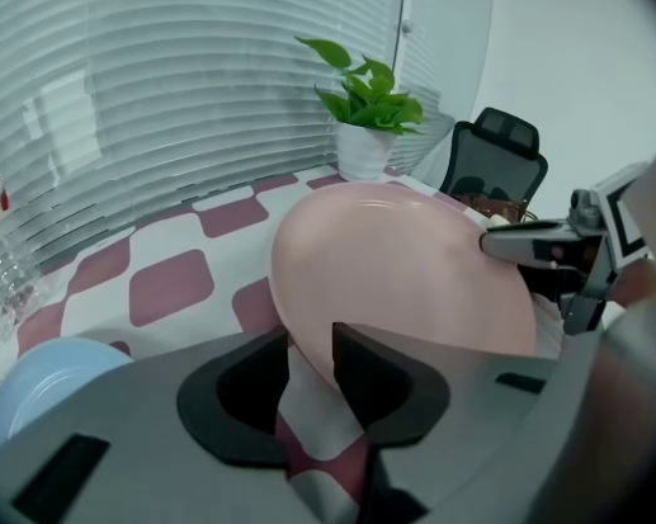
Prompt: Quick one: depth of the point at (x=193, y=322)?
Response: ~12.8 cm

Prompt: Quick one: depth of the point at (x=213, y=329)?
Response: ~12.9 cm

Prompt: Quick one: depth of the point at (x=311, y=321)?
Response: ~13.7 cm

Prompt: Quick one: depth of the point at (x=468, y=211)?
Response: ~30.3 cm

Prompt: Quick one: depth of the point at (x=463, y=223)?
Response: ~19.5 cm

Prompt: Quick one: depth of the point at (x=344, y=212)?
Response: ~19.6 cm

